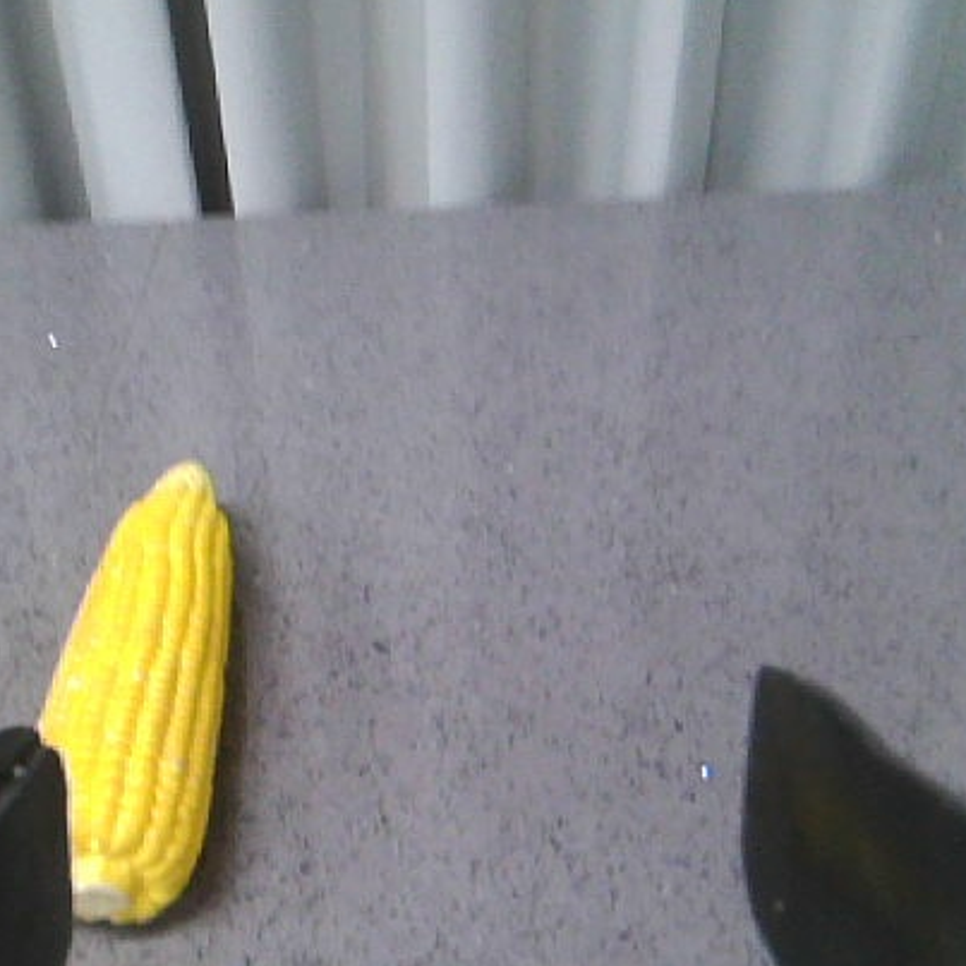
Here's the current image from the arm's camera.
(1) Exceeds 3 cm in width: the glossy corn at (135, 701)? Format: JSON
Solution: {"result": true}
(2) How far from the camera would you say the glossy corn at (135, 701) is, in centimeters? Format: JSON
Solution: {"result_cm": 32.5}
